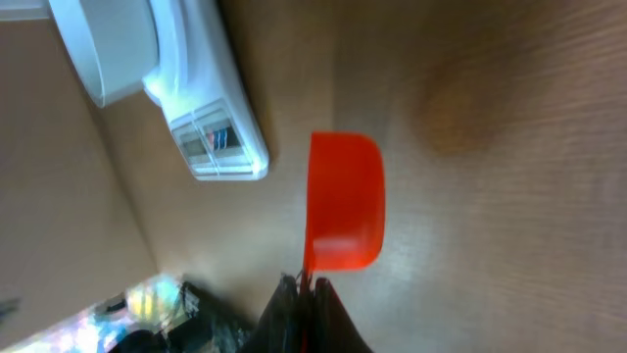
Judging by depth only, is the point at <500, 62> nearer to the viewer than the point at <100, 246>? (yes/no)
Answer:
yes
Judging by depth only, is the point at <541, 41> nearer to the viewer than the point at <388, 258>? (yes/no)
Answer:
yes
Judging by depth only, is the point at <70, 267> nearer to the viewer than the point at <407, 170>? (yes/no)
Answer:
no
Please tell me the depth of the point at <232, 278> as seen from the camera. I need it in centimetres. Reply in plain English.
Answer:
By my estimate, the point at <232, 278> is 44.9 centimeters from the camera.
